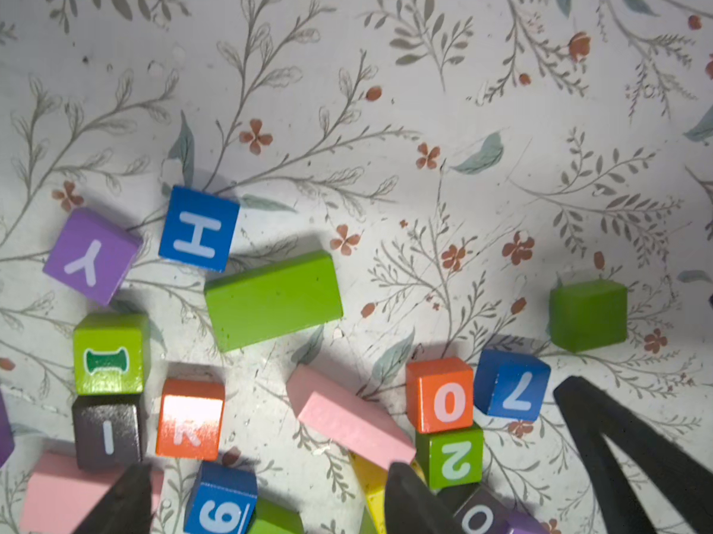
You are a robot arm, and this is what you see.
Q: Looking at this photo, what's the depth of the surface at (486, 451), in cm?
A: The distance between the lens and the surface at (486, 451) is 24.8 centimeters.
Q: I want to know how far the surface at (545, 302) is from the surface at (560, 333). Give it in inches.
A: The Euclidean distance from the surface at (545, 302) to the surface at (560, 333) measures 0.7 inches.
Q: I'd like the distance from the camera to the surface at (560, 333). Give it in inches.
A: From the lens, the surface at (560, 333) is about 9.4 inches away.
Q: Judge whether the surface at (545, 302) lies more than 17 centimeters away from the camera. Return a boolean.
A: true
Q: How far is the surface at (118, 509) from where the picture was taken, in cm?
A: The camera sees the surface at (118, 509) at a depth of 7.1 centimeters.
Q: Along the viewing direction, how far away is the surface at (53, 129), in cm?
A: In this image, the depth of the surface at (53, 129) is roughly 14.9 centimeters.
